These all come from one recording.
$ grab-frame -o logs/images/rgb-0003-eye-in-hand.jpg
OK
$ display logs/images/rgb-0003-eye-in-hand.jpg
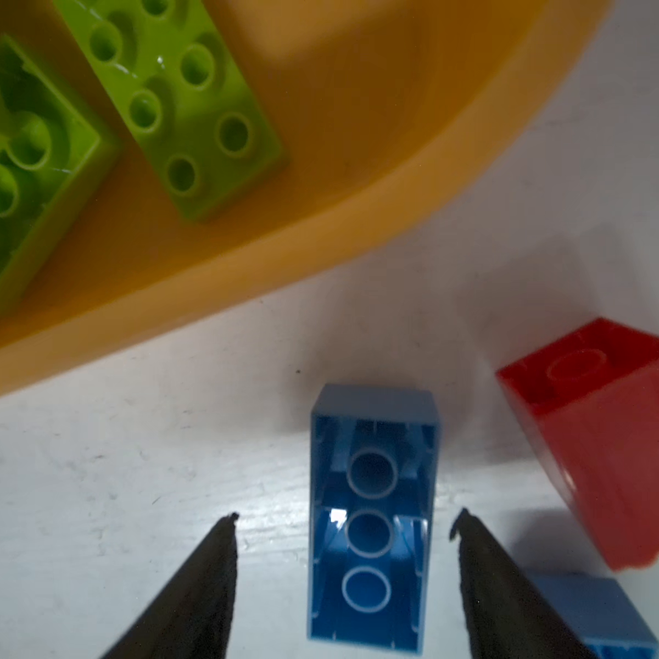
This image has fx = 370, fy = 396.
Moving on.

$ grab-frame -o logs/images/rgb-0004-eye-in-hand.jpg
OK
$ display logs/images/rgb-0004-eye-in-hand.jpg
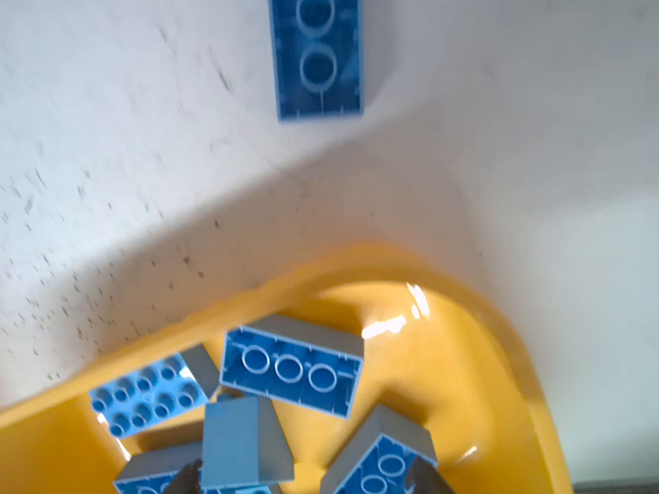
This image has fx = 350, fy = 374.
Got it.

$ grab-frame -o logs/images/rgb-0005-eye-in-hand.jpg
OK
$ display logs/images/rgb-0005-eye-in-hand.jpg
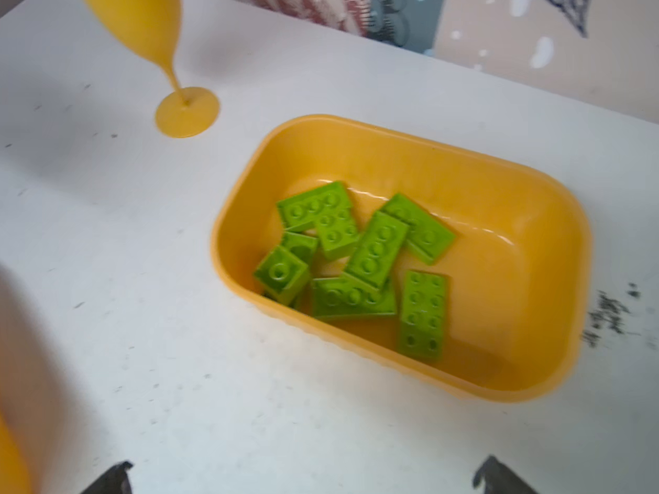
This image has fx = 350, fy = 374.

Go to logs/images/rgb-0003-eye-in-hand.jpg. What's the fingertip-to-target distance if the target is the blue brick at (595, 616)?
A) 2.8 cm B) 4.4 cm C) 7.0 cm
C
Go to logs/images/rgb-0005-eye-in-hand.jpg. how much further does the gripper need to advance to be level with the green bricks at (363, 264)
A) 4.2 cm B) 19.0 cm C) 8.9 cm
B
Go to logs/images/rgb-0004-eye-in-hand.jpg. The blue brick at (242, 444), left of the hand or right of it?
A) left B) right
A
